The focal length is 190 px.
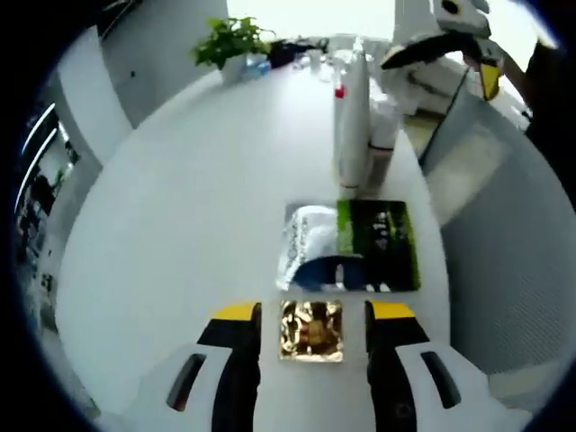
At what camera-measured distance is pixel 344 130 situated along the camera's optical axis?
0.15 metres

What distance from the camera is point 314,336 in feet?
0.53

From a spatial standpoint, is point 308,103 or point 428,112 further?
point 428,112

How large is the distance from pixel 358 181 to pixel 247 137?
0.861 ft

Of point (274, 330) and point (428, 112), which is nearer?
point (274, 330)

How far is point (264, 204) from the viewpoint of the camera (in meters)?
0.25

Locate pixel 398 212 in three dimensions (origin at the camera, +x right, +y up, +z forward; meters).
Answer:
(0.116, 0.011, 0.225)

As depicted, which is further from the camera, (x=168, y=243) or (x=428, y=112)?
(x=428, y=112)

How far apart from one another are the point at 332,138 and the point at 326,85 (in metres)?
0.34

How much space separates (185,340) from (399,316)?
0.740ft

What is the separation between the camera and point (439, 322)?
15.1 centimetres

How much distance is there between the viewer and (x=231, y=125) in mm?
389

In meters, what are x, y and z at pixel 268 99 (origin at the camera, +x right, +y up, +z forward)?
(-0.110, 0.347, 0.457)

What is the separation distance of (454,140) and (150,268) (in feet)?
1.61

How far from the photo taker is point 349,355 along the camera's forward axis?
0.15 m

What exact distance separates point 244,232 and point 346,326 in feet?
0.53

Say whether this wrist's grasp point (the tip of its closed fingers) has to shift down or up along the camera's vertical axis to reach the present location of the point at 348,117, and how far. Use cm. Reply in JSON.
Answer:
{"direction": "up", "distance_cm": 13.6}

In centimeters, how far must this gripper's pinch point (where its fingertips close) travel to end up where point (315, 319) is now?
6.7

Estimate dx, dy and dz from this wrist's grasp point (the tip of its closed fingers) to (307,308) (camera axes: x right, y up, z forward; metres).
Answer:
(0.003, -0.037, 0.054)

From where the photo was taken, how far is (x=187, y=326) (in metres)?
0.17

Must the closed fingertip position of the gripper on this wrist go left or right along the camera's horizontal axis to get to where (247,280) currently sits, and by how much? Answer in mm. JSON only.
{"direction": "left", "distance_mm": 63}

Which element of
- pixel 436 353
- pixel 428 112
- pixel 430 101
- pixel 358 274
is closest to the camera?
pixel 436 353

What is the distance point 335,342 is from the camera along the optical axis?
0.517ft

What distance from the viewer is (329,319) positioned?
0.17 m

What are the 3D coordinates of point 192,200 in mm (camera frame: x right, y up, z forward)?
(-187, 34, 270)

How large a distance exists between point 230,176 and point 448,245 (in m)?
0.34

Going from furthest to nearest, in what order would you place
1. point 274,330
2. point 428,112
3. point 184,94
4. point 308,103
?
1. point 428,112
2. point 184,94
3. point 308,103
4. point 274,330
